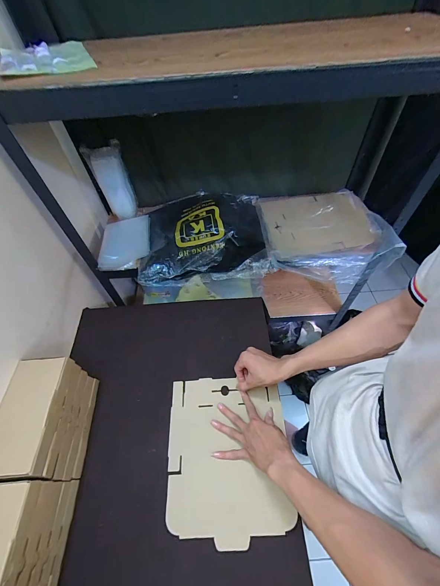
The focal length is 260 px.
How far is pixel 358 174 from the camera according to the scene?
2.964 feet

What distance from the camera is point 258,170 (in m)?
0.854

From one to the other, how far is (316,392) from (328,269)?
1.269 ft

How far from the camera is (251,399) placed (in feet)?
2.001

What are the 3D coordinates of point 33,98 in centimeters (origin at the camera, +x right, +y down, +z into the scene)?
(-32.5, -33.8, 44.5)

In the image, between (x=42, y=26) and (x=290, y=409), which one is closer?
(x=42, y=26)

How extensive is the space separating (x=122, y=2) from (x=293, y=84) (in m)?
0.376

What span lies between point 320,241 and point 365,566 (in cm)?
68.1

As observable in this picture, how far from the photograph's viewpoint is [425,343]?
28.8 cm

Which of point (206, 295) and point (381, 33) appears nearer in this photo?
point (381, 33)

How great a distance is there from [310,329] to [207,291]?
652 mm

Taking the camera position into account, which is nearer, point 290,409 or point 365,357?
point 365,357

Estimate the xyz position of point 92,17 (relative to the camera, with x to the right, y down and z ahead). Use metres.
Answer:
(-0.281, -0.609, 0.564)

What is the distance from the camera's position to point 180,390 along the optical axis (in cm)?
63.4

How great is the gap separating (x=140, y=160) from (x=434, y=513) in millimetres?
1019

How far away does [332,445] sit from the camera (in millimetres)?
395

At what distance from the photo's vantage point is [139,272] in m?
0.752

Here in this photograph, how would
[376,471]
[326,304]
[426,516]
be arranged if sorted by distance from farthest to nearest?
[326,304]
[376,471]
[426,516]

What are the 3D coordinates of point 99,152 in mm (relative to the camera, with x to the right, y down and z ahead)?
(-362, -422, 766)

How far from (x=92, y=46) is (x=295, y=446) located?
5.080 feet

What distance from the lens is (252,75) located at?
416 mm

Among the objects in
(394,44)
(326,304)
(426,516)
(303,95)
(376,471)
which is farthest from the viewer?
(326,304)

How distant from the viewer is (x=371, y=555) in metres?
0.259
